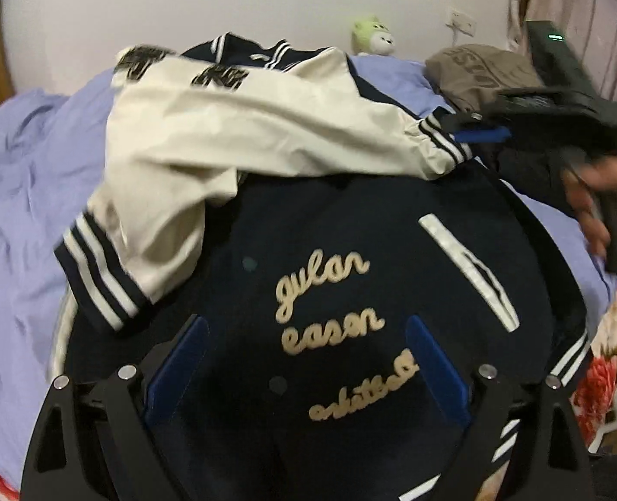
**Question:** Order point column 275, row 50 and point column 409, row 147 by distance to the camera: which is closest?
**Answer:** point column 409, row 147

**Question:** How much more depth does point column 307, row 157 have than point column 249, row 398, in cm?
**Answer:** 10.3

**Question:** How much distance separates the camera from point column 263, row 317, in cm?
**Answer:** 20.9

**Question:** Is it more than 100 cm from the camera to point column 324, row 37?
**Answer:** no

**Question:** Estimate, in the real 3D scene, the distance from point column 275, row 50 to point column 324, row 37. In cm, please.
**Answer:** 40.2

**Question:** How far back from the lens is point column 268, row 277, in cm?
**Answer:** 23.6

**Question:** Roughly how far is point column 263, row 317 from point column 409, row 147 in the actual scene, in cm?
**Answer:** 26.3

